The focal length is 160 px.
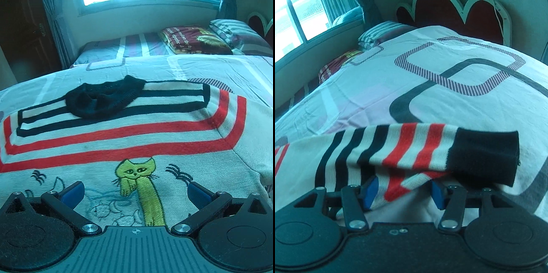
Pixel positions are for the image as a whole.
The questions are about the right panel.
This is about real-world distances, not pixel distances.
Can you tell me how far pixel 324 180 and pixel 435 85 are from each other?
0.727ft

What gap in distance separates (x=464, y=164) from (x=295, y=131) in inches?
13.62

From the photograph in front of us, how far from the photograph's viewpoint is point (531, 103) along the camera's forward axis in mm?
164

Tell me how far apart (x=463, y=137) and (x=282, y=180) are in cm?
28.5

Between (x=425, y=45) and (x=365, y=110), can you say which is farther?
(x=425, y=45)

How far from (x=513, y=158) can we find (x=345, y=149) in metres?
0.201

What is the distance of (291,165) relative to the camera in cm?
20.8

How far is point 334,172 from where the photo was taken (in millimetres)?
177

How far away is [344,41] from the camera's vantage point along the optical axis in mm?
1466

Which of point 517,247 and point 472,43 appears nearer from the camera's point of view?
point 517,247

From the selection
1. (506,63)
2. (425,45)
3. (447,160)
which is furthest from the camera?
(425,45)

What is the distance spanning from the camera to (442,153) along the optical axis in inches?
6.05

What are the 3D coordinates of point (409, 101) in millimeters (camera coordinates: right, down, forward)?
(-3, -54, 240)

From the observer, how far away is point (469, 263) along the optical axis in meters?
0.035

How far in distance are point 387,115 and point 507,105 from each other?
17.5 centimetres

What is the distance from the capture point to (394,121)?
220 millimetres

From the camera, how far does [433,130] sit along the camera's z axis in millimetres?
174

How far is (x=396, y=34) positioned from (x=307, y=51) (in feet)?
3.489

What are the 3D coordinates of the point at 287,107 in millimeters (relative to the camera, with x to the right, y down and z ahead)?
(-1292, -324, 1231)

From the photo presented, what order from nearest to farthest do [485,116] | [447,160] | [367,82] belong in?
[447,160]
[485,116]
[367,82]

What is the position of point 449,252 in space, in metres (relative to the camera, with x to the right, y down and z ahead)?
(0.013, 0.039, 0.041)

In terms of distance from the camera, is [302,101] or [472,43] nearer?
[472,43]

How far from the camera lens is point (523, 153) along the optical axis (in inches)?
5.18
